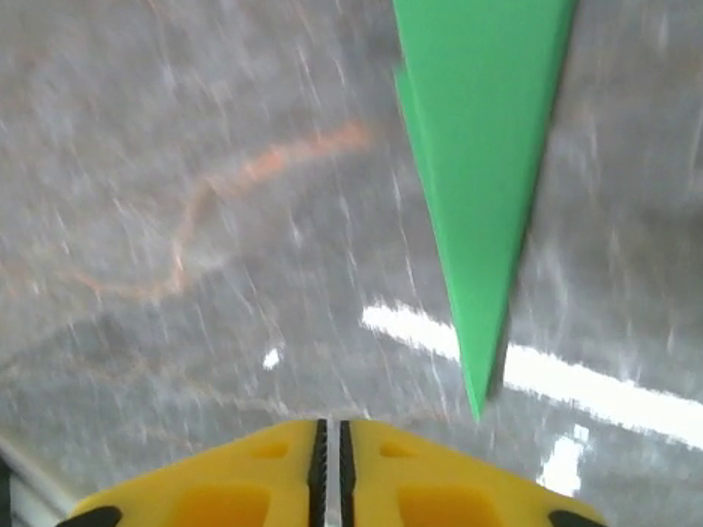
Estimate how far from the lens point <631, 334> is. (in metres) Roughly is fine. 0.14 metres
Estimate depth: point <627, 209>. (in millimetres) 131 millimetres
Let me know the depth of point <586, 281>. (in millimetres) 139 millimetres
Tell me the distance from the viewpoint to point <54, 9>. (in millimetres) 244 millimetres
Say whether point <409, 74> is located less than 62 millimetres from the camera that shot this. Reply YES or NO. NO
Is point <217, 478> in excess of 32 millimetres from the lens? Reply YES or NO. YES
